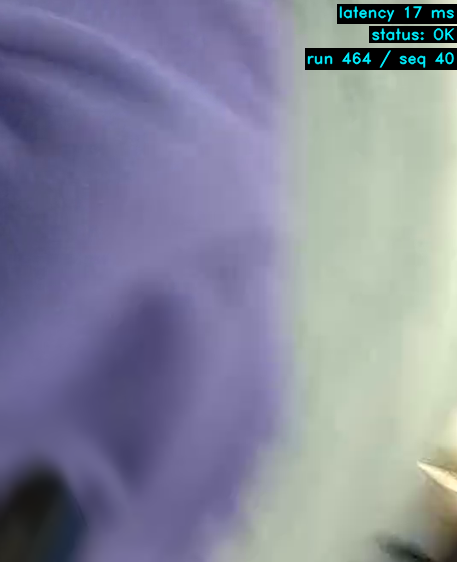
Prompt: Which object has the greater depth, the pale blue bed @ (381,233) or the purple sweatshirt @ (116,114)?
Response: the pale blue bed

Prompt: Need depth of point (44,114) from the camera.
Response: roughly 12.2 centimetres

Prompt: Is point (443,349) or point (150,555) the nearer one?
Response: point (150,555)

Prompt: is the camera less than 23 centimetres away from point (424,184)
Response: no

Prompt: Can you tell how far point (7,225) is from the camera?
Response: roughly 12.1 centimetres

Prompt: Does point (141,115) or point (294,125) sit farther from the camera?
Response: point (294,125)

